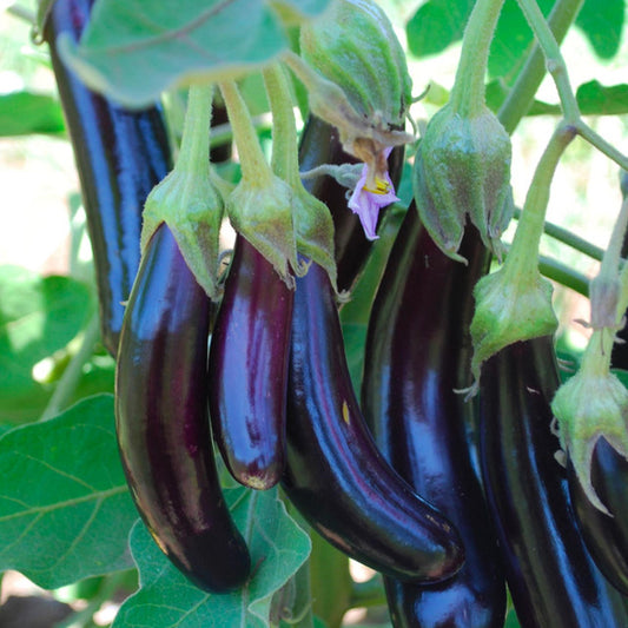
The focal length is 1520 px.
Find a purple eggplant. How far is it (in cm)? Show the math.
Position in the image: (433, 416)
Edges: (411, 207), (454, 625)
Apparent span = √((454 − 411)² + (625 − 207)²) = 420 px
Actual span ≈ 20.2 cm
Depth = focal length × actual span / apparent span = 1520 × 20.2 / 420 = 73.1 cm
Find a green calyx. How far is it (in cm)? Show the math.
Position in the image: (190, 196)
Edges: (194, 85), (206, 292)
Apparent span = √((206 − 194)² + (292 − 85)²) = 207 px
Actual span ≈ 8.9 cm
Depth = focal length × actual span / apparent span = 1520 × 8.9 / 207 = 65.4 cm
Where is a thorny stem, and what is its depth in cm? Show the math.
Position in the image: (537, 203)
Edges: (516, 268), (563, 124)
Apparent span = √((563 − 516)² + (268 − 124)²) = 151 px
Actual span ≈ 6.8 cm
Depth = focal length × actual span / apparent span = 1520 × 6.8 / 151 = 68.5 cm
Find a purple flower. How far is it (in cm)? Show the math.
Position in the image: (371, 197)
Edges: (364, 233), (384, 149)
Apparent span = √((384 − 364)² + (233 − 149)²) = 86 px
Actual span ≈ 3.9 cm
Depth = focal length × actual span / apparent span = 1520 × 3.9 / 86 = 68.9 cm
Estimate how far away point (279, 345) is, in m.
0.646
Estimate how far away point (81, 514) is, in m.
0.859
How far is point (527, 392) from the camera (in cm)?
70.4
